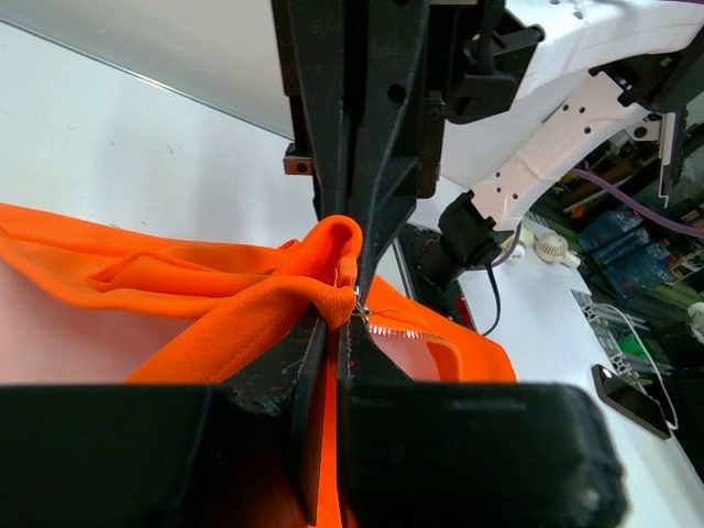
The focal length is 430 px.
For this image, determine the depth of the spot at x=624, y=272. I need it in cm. 360.4cm
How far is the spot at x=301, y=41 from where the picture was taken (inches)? 6.2in
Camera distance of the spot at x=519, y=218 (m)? 0.539m
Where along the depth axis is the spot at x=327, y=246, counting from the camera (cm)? 15.4cm
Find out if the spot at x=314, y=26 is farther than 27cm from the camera no
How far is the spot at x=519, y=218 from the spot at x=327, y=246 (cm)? 44.6cm
